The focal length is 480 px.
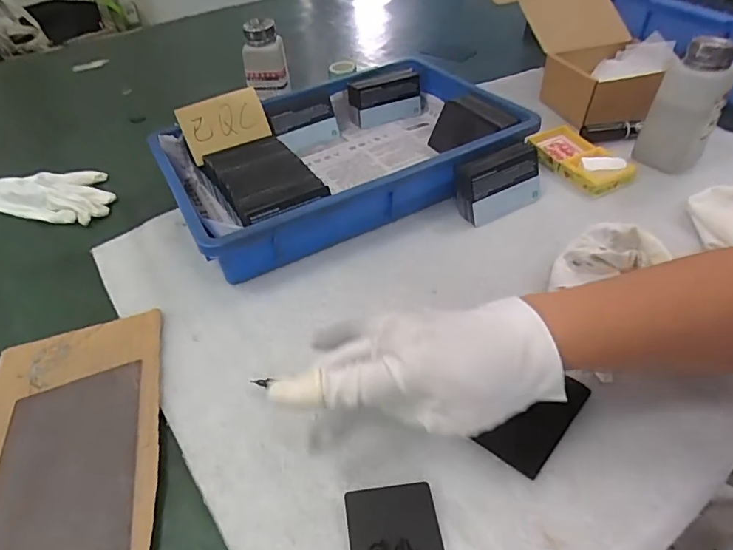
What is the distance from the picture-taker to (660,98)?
0.500 metres

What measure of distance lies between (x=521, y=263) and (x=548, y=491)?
215mm

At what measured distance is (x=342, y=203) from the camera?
439 mm

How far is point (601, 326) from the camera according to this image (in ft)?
0.939

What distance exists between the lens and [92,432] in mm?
331

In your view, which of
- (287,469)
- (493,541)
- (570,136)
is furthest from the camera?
(570,136)

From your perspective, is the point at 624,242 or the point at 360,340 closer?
the point at 360,340

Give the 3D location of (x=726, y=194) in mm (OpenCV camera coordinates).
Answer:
(339, -77, 480)

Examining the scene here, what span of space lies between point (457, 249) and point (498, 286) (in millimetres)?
57

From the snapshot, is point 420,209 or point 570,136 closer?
point 420,209

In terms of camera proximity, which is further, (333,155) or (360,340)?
(333,155)

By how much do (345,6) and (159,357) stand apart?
0.937 metres

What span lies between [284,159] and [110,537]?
1.205ft

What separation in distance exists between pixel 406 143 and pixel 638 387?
0.376 meters

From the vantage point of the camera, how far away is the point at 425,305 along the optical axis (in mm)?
415

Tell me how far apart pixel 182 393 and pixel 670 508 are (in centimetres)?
33.1

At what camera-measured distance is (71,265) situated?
476 mm

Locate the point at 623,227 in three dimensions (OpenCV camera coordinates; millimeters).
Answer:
(213, -40, 417)

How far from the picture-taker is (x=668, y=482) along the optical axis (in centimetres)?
30.9

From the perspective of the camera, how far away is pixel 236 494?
0.307 m

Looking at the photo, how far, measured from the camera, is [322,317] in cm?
40.8

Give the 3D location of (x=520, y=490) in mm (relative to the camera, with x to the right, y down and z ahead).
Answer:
(95, 133, 306)

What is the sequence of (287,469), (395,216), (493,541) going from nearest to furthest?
(493,541), (287,469), (395,216)
